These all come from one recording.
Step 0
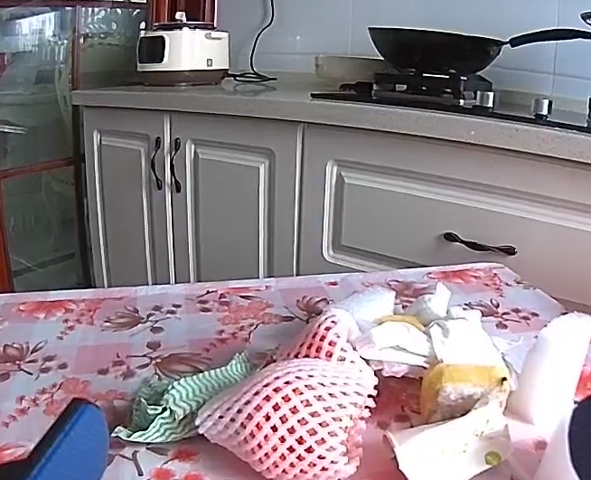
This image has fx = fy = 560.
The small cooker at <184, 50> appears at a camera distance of 149.5 cm.
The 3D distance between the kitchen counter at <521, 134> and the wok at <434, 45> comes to 35.9 cm.
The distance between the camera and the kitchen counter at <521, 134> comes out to 78.3 cm.
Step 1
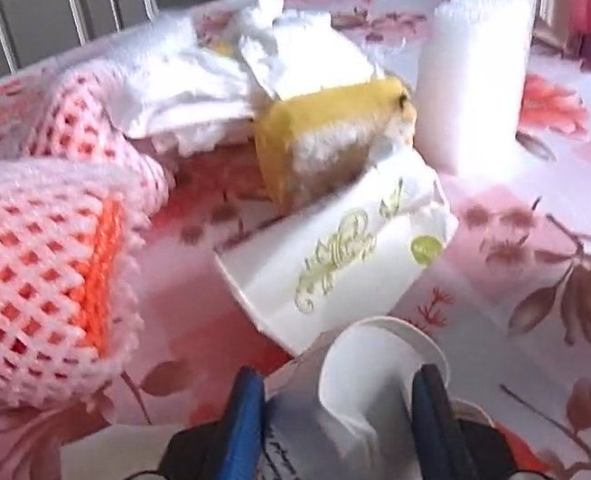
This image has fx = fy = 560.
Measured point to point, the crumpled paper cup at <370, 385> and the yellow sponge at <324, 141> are 11.9 cm apart.
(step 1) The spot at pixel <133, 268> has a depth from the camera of 23.9 cm.
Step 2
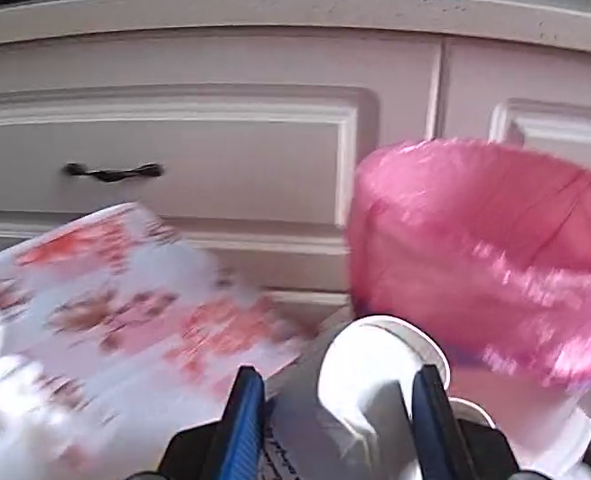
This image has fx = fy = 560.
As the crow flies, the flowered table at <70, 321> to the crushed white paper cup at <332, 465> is 32.3 cm.
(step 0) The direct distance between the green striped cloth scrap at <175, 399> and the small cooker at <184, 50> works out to 131.2 cm.
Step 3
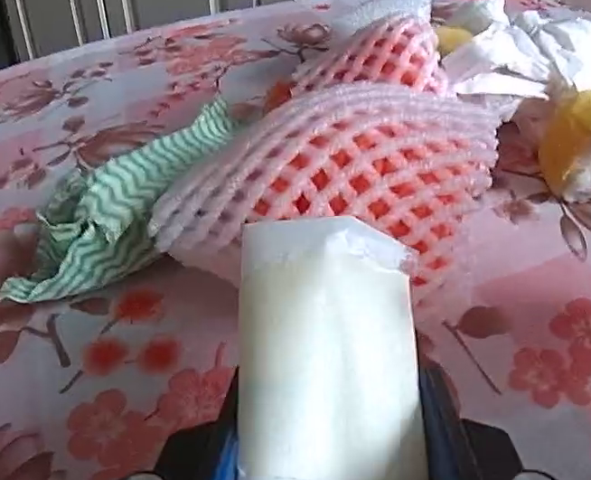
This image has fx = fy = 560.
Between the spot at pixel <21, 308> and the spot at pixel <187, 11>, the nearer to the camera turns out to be the spot at pixel <21, 308>.
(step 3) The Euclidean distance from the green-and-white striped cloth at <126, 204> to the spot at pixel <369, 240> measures 10.4 cm.
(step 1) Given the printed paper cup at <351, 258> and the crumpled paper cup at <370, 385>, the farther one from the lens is the printed paper cup.
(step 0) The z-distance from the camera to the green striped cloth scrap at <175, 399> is 37.8 cm.
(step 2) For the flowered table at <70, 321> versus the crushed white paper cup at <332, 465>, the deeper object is the flowered table.
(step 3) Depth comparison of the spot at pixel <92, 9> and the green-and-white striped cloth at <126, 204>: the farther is the spot at pixel <92, 9>.
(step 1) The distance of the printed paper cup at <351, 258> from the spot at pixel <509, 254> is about 7.6 cm.
